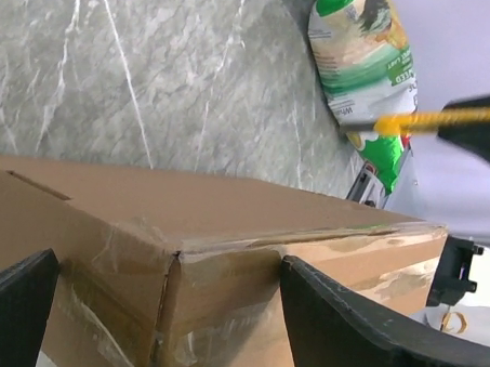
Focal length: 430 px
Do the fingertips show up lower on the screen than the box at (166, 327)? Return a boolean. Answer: False
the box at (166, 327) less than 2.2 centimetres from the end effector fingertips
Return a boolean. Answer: False
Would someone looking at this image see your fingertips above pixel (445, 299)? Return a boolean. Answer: True
